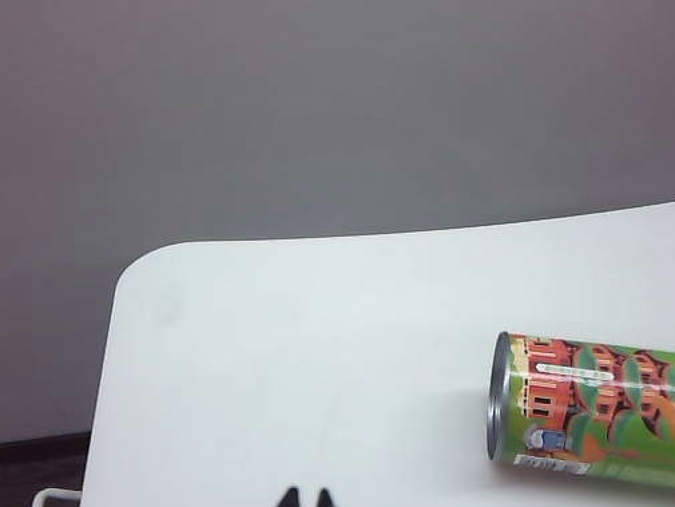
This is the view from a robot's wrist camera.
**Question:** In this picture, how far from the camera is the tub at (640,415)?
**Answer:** 0.267 meters

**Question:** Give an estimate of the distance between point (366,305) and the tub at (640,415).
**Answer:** 0.195 meters

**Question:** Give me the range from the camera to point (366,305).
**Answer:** 0.420 meters

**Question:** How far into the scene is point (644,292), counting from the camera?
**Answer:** 0.422 meters

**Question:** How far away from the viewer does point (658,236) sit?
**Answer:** 0.474 meters

